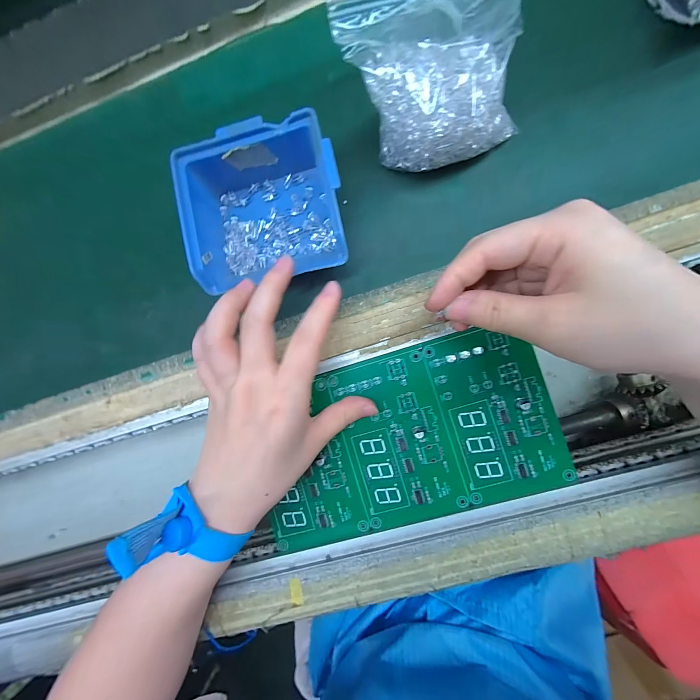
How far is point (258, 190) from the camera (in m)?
0.188
